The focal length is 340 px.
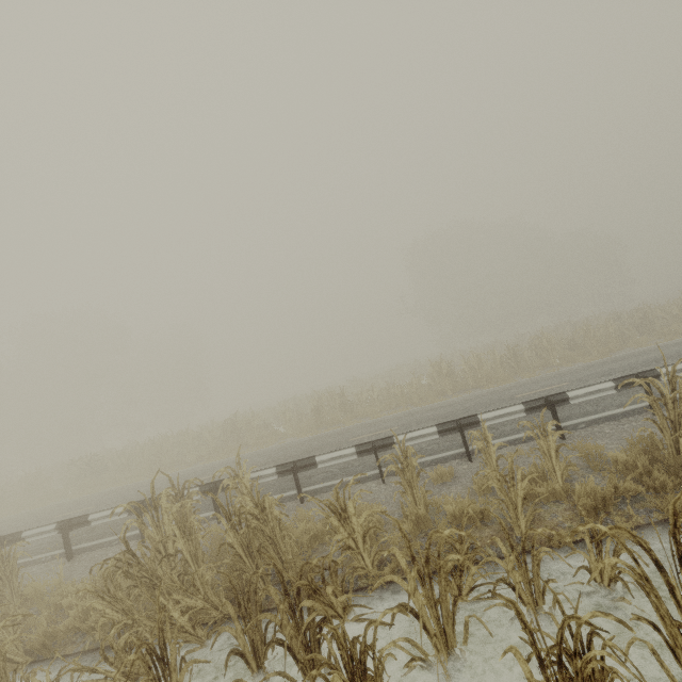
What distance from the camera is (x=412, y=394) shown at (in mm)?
17703

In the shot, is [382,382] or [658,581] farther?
[382,382]

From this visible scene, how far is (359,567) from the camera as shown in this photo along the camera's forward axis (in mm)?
4668

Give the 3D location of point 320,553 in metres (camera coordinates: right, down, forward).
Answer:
(-0.34, 3.48, 5.59)

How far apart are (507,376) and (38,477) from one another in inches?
1077

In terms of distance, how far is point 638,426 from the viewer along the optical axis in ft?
23.2

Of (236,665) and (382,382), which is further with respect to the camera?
(382,382)

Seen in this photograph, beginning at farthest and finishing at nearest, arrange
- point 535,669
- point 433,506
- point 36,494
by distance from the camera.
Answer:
point 36,494 → point 433,506 → point 535,669

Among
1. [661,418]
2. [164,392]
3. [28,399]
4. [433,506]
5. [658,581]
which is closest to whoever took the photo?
[658,581]

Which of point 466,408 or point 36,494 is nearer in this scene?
point 466,408

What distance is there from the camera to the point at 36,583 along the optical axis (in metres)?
5.62

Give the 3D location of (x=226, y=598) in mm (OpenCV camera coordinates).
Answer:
(-1693, 3803, 5039)

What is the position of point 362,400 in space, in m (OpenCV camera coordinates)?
(1.25, 3.38, 19.48)

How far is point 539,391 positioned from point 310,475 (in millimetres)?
7956

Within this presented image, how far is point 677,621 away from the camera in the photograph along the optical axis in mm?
2547

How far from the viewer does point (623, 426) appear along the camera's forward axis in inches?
285

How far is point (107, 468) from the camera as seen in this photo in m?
21.2

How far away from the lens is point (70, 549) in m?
8.56

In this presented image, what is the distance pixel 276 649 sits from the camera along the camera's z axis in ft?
14.7

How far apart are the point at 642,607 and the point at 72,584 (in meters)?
9.32

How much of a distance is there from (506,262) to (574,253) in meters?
8.07
